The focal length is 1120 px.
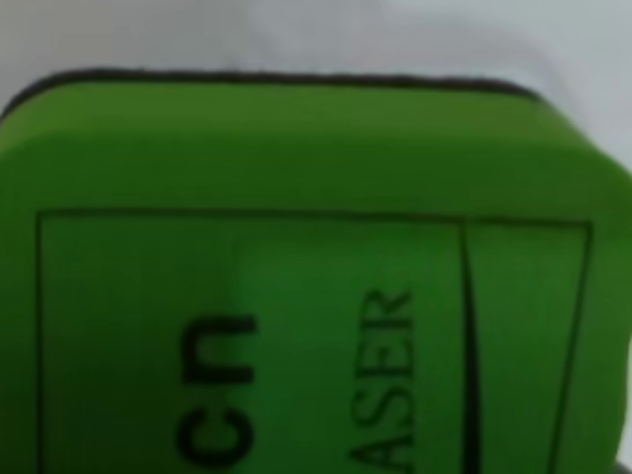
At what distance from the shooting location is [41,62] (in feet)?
0.69

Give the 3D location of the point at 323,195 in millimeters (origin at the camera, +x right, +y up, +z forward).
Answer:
(1, 3, 86)

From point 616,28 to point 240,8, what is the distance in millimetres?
77

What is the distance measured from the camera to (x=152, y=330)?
88 mm

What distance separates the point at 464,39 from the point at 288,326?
0.15 m

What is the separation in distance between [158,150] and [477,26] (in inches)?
6.08

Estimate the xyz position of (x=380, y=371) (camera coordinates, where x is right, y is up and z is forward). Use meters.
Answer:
(0.005, -0.011, 0.092)

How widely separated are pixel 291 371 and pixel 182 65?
0.445ft

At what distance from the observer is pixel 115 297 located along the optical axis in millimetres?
87

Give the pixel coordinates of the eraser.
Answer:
(306, 358)

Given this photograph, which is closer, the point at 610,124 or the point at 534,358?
the point at 534,358

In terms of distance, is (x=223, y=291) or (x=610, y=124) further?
(x=610, y=124)

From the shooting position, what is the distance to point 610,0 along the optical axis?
0.761 ft

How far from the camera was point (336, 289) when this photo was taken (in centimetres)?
8.9

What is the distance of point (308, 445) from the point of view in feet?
0.30

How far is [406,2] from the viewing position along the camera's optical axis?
0.22m

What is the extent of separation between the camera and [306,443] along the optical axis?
0.09 m
